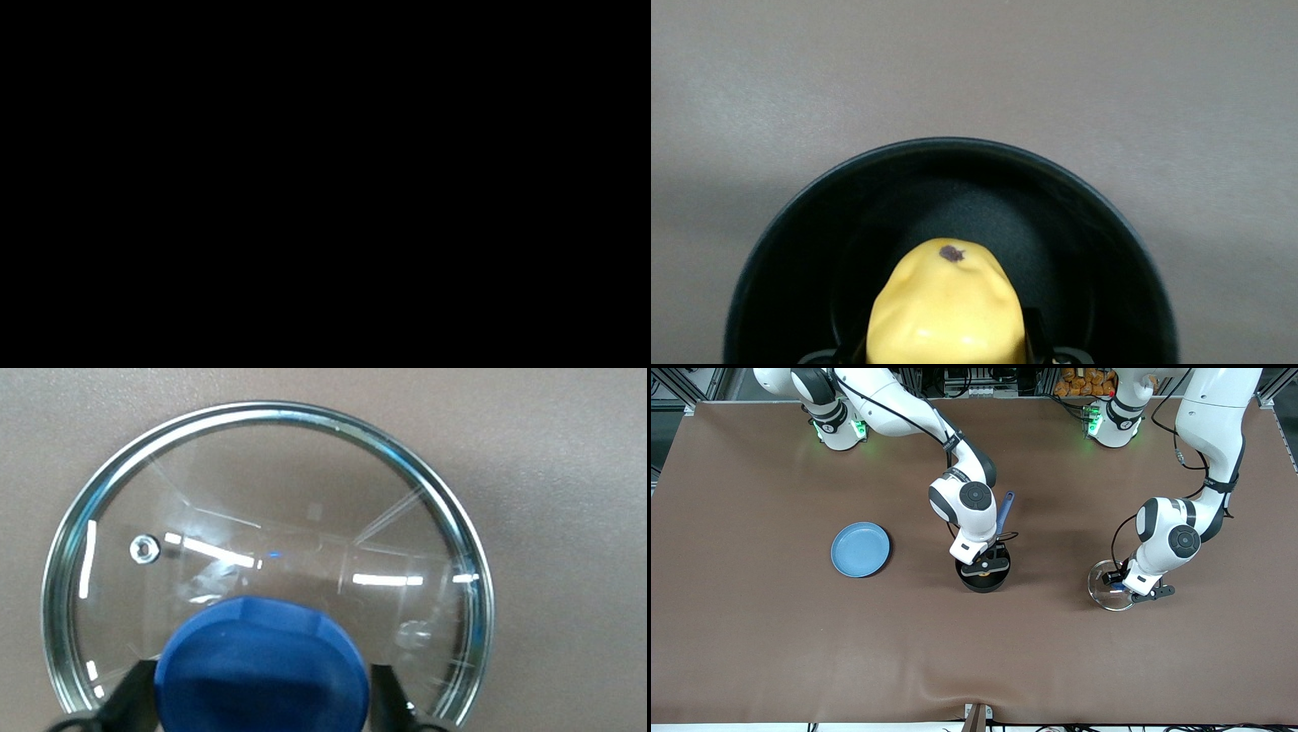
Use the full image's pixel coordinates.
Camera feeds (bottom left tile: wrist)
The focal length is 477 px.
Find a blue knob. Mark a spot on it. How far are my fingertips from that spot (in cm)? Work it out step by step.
Where the fingertips would meet: pixel (264, 701), depth ≈ 16.4 cm
Blue knob: pixel (263, 685), depth ≈ 13.6 cm
Ahead = object depth − fingertip depth = 13.6 − 16.4 = -2.8 cm
Right of the fingertips ≈ 0.2 cm
Down from the fingertips ≈ -1.5 cm
Straight-line distance = √(ahead² + right² + down²) = √((-2.8)² + 0.2² + (-1.5)²) = 3.2 cm
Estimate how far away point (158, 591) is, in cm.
18.5
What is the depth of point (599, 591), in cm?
18.9
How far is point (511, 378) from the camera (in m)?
0.175
